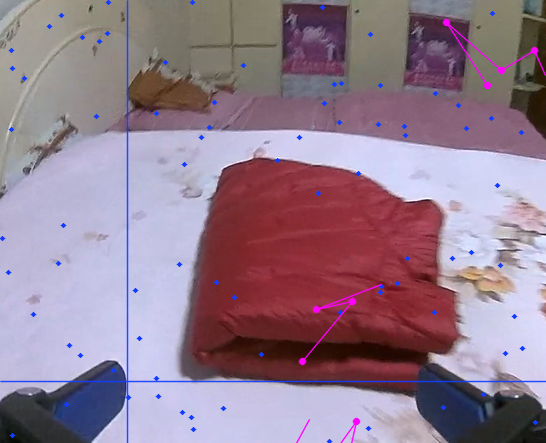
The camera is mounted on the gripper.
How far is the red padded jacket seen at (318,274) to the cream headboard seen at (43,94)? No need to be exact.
Around 117 cm.
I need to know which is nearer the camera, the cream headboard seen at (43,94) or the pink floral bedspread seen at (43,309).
That would be the pink floral bedspread.
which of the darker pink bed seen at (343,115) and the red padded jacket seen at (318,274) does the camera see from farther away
The darker pink bed is the farther one.
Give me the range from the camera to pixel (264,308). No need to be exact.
About 33 cm.
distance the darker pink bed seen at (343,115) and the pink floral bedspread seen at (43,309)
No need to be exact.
I'd say 161 cm.
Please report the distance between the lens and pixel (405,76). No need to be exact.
About 253 cm.
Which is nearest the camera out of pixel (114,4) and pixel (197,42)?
Pixel (114,4) is nearer.
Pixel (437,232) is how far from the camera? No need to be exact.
Roughly 44 cm from the viewpoint.
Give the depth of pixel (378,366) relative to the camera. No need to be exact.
The camera is 33 cm from pixel (378,366).
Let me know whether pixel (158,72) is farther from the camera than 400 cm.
no
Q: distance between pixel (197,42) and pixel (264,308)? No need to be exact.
Straight line: 252 cm.
